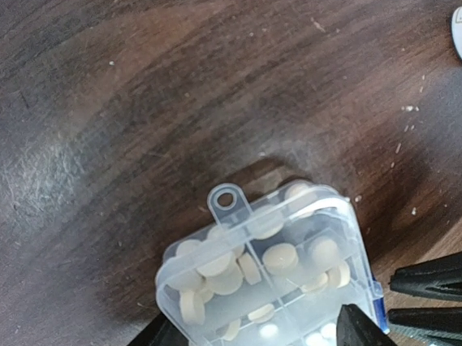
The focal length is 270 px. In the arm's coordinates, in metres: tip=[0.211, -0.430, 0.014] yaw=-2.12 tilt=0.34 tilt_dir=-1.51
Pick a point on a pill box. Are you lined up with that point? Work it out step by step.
Pill box: pixel (255, 287)
Where the gripper would land: (262, 319)
Error right in the picture ≈ -0.004 m
Error up in the picture ≈ 0.018 m
Picture right, in the arm's axes = (cos(yaw), sin(yaw)) = (cos(-2.12), sin(-2.12)) = (-0.522, -0.853)
Picture up, in the arm's axes = (-sin(yaw), cos(yaw)) = (0.853, -0.522)
Move = error right × picture right + error up × picture up = -0.004 × (-0.522, -0.853) + 0.018 × (0.853, -0.522) = (0.017, -0.006) m
Target = tip + move = (0.211, -0.430) + (0.017, -0.006) = (0.228, -0.436) m
Distance to move = √(0.017² + (-0.006)²) = 0.018 m
Lined up (within 0.02 m)? 0.018 < 0.02, so yes
